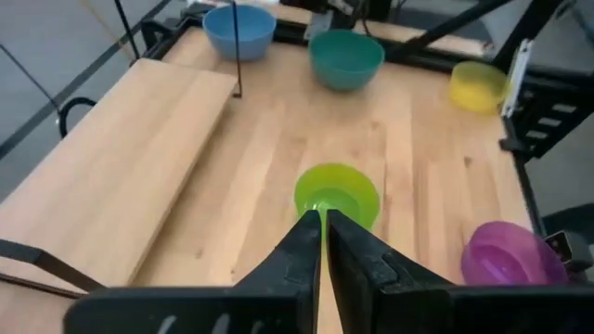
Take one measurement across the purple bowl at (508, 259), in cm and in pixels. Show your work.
Actual size ≈ 12.0 cm
Opposite edges: (463, 253), (554, 253)
Apparent size = 554 - 463 = 91 px
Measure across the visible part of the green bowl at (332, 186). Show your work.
Actual size ≈ 11.8 cm
Opposite edges: (297, 207), (376, 190)
Apparent size = sqrt((376 - 297)^2 + (207 - 190)^2) = 81 px
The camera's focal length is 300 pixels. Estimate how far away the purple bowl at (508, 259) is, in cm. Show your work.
Distance = focal length * actual size / apparent size = 300 * 12.0 / 91 = 39.6 cm
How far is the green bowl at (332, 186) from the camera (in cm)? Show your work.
Distance = focal length * actual size / apparent size = 300 * 11.8 / 81 = 43.7 cm
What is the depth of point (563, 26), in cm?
250.1
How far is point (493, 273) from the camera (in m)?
0.41
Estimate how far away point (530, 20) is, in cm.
59.5
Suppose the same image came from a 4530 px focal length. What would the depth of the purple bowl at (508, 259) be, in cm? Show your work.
Distance = focal length * actual size / apparent size = 4530 * 12.0 / 91 = 597.4 cm
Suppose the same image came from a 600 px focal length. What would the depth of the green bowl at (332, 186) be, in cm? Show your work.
Distance = focal length * actual size / apparent size = 600 * 11.8 / 81 = 87.4 cm
